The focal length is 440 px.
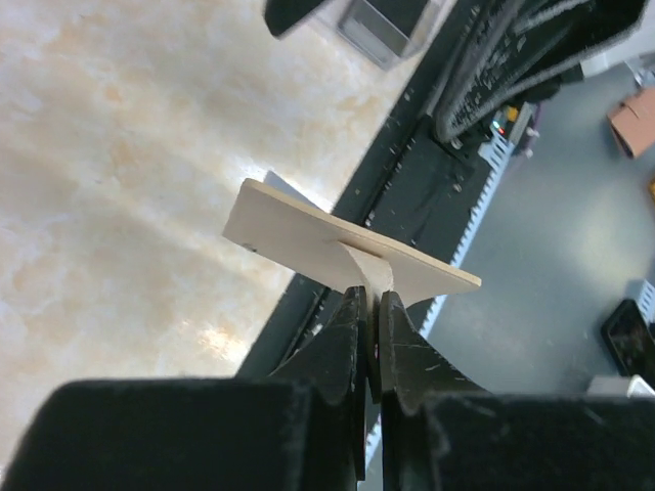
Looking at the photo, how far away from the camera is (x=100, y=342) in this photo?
363 millimetres

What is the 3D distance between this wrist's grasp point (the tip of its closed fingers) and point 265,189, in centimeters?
5.5

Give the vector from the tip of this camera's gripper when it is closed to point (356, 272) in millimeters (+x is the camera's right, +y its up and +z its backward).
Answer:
(-3, 8, -29)

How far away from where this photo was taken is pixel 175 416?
0.03 m

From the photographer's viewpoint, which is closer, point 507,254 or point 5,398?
point 5,398

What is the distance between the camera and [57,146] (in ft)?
1.18

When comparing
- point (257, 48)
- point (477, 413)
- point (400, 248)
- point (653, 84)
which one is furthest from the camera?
point (653, 84)

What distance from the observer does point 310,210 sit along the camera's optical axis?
0.533ft

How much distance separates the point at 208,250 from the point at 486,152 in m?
0.35

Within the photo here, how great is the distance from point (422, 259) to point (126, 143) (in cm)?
30.1

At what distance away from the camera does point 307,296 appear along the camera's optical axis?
43.7 cm

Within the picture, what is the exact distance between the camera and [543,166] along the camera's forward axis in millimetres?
570

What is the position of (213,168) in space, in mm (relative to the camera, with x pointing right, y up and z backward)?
(-100, 68, -403)

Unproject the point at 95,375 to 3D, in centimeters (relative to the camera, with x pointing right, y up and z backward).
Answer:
(-17.9, -10.1, -36.1)

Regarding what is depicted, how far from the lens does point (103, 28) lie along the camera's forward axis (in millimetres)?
374

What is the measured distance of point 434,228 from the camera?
491 millimetres

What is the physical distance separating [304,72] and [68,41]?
0.20m

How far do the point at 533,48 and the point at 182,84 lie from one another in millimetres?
331

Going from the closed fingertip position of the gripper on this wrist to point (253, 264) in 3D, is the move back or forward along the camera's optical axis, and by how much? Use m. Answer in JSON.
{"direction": "forward", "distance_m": 0.266}

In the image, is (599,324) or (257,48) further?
(599,324)

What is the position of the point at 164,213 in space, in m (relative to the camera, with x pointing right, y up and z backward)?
(-0.135, 0.027, -0.386)

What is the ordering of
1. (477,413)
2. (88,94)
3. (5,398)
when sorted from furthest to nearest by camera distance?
1. (88,94)
2. (5,398)
3. (477,413)

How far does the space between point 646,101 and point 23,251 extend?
0.80 m

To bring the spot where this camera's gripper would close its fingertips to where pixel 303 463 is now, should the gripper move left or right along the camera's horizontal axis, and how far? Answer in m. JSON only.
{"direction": "left", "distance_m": 0.017}

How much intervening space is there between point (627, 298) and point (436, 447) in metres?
0.74

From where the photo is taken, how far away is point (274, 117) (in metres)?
0.43

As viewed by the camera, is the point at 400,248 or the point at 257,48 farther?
the point at 257,48
